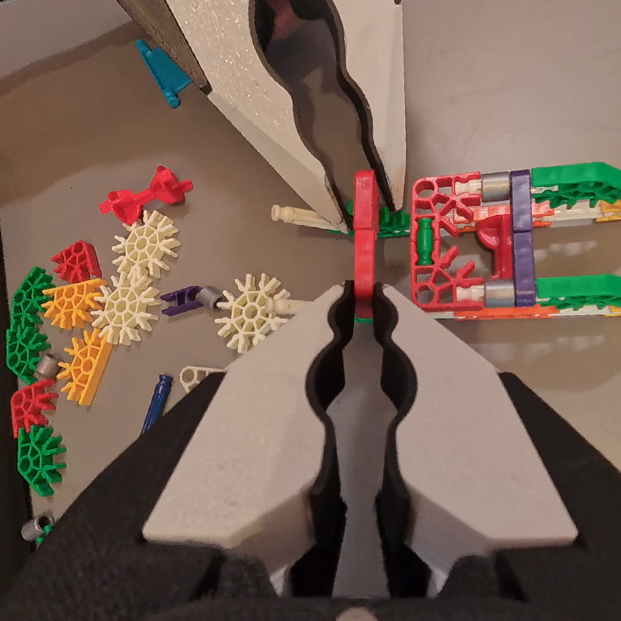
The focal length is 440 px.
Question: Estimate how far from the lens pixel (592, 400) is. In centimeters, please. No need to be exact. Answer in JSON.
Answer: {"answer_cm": 15}

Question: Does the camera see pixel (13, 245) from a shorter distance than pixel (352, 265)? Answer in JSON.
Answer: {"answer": false}

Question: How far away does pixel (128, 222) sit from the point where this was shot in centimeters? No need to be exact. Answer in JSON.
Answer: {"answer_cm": 25}

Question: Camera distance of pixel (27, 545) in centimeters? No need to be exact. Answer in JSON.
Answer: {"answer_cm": 22}

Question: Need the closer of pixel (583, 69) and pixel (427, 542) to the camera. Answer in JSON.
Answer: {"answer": "pixel (427, 542)"}

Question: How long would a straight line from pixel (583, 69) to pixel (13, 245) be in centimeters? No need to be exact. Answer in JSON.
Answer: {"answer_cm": 32}

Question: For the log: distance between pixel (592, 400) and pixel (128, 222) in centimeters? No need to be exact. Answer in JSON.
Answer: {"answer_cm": 23}

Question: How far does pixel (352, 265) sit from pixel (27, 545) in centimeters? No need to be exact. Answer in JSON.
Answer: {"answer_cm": 20}

